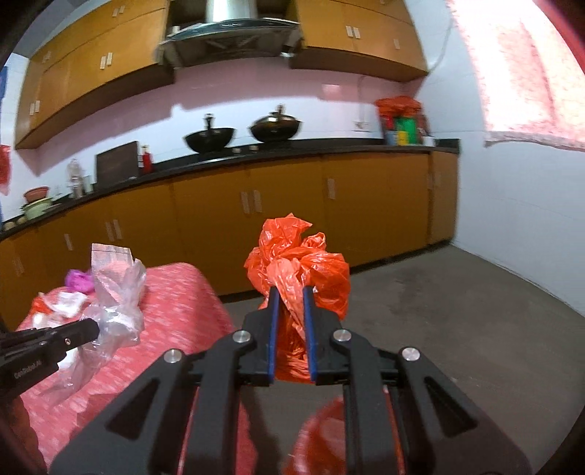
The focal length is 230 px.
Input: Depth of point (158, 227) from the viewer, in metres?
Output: Approximately 0.983 m.
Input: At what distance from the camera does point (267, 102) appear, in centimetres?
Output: Approximately 143.7 cm.
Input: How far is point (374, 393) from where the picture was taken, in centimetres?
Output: Approximately 5.0 cm.
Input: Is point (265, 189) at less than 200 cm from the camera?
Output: Yes.
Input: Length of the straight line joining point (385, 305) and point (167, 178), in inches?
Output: Approximately 49.2 in.
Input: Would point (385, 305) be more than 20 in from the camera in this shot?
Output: Yes.
